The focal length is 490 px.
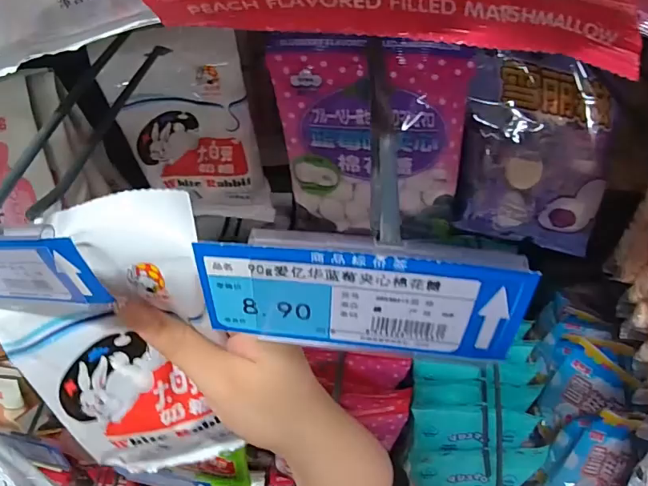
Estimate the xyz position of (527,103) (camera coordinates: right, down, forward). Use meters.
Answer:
(0.173, -0.114, 0.369)

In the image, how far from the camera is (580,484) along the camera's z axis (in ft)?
1.365

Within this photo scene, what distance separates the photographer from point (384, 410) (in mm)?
445

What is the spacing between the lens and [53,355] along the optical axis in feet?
0.671

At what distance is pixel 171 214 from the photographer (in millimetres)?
201

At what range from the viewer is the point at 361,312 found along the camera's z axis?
5.88 inches

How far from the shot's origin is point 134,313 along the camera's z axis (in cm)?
21.4

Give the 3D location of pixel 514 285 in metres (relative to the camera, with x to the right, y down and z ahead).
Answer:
(0.056, 0.010, 0.135)

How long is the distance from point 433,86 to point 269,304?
9.10 inches

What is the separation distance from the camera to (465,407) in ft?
1.478

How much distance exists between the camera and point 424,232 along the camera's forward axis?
16.23 inches

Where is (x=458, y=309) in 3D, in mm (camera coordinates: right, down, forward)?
(41, 18, 143)

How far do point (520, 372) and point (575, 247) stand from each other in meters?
0.138

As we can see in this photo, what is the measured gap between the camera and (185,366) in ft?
0.708
